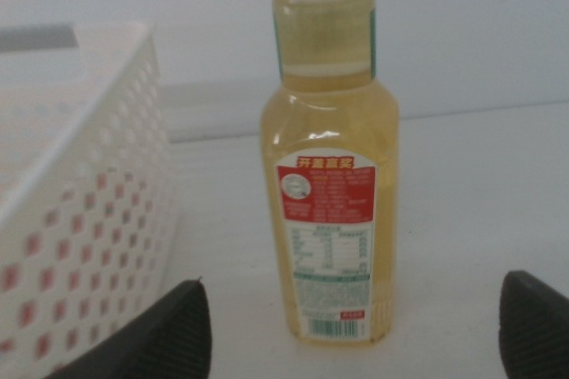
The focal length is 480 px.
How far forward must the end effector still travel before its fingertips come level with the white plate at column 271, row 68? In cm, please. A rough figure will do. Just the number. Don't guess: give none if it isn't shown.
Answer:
none
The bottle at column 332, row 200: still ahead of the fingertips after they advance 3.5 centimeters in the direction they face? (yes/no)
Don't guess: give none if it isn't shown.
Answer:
yes
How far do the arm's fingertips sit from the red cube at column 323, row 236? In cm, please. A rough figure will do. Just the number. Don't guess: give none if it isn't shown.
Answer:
none
